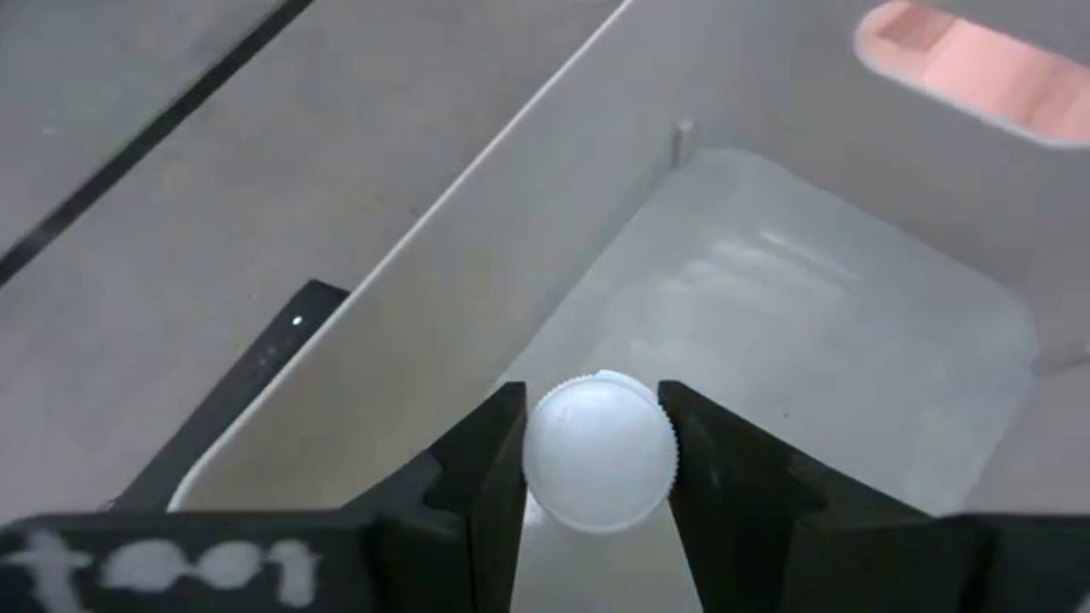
- Please work out how wide the sixth bottle is. Report lengths in mm.
- roughly 25 mm
- Please compute the straight-line distance between the basket seen at (820, 343) and the sixth bottle seen at (598, 452). Report lengths in mm.
- Somewhere around 106 mm.
